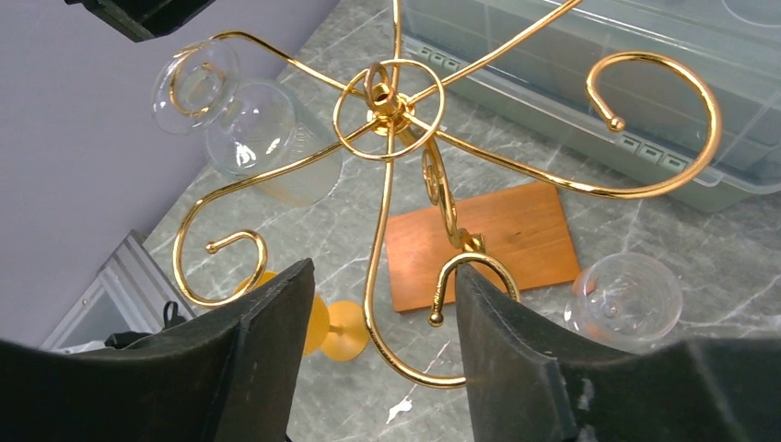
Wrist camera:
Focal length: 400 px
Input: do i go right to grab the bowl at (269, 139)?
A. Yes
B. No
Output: B.
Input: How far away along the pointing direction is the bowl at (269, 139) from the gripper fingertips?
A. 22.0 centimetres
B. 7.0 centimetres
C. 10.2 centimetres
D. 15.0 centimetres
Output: C.
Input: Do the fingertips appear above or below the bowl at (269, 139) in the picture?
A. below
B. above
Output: A.
